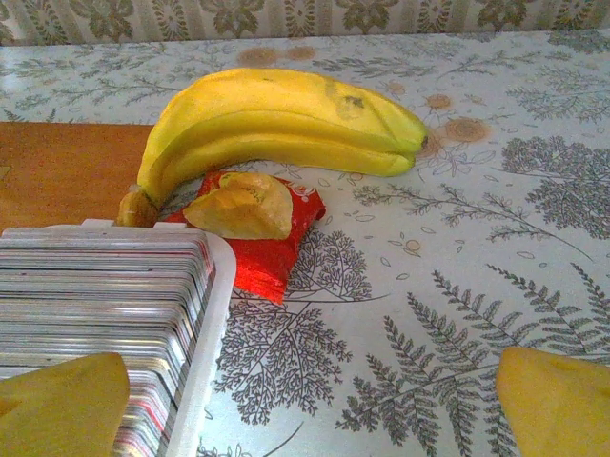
Measured perpendicular to the gripper's pointing axis, is the red snack packet at (x=257, y=239) at most 1.3 centimetres away? (yes/no) No
Would the gripper be moving away from the banana at (x=276, y=119) if it shifted to the right? (yes/no) Yes
To reach the banana at (x=276, y=119) in this image, which way should the red snack packet at (x=257, y=239) go vertically? Up
